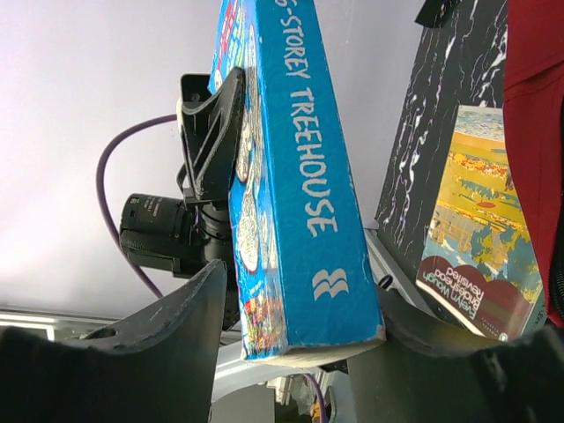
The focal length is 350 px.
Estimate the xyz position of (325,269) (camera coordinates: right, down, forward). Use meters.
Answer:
(0.009, 0.012, 0.079)

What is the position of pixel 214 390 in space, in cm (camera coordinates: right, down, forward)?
(-10.0, 24.8, 48.5)

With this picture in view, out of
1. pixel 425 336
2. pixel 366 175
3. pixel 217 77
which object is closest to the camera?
pixel 425 336

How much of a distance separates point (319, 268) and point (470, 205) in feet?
0.972

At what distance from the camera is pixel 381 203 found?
0.655 m

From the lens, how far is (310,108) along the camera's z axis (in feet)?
0.318

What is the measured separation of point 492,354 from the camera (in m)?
0.045

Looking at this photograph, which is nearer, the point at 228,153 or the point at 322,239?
the point at 322,239

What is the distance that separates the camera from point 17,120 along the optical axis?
60.7 centimetres

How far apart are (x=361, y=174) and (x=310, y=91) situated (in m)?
0.593

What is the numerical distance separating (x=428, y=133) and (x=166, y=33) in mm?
454

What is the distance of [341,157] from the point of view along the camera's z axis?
91 mm

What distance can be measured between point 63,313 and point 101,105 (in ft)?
1.519

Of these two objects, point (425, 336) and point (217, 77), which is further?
point (217, 77)

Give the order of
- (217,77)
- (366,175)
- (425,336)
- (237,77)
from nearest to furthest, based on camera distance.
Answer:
(425,336) → (237,77) → (217,77) → (366,175)

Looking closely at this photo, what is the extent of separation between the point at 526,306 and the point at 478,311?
49 millimetres

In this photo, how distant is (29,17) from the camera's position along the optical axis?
55.1 centimetres

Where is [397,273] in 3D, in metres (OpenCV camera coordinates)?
(0.174, 0.091, 0.539)

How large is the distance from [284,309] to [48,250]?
31.00 inches

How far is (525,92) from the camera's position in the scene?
266 mm

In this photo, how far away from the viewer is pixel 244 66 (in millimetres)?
169

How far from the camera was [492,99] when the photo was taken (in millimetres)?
370

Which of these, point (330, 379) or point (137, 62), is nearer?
point (137, 62)
